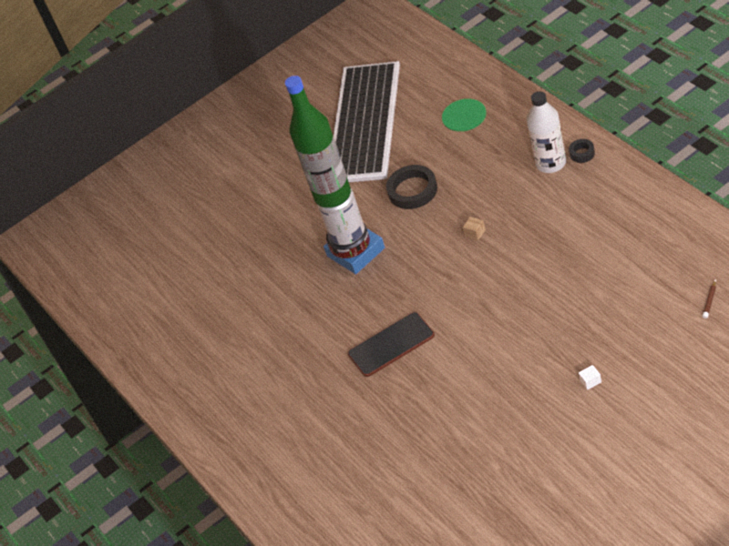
Okay, how far behind the cube at (x=474, y=228) does the spot at pixel (x=203, y=509) sit (centimeters)? Just the number.

74

Okay, how far behind the bottle at (x=316, y=149) does the spot at pixel (x=648, y=10) sit (centimeters)? Just the number.

176

What's the z-distance of the spot at pixel (x=379, y=336) from the camera (centimeters)? Just the number.

291

Is the can at (x=343, y=222) more distant from the camera than 660 cm? Answer yes or no.

no

How far does the camera sit from the spot at pixel (x=350, y=250) (centimeters)? Just the number.

300

Work out whether the spot at pixel (x=15, y=341) or the spot at pixel (x=406, y=338) is the more distant one.

spot at pixel (x=15, y=341)

Looking at this photo, what's the depth of the spot at pixel (x=283, y=151) (centimeters)? Just the number.

332

